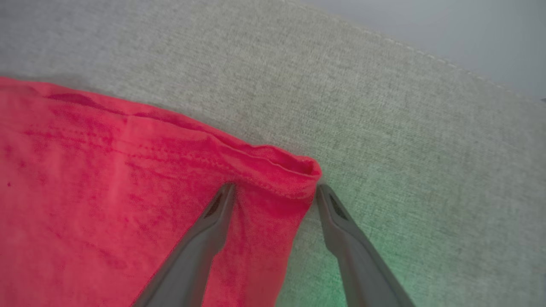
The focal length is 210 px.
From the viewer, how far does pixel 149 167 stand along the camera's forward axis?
10.6 cm
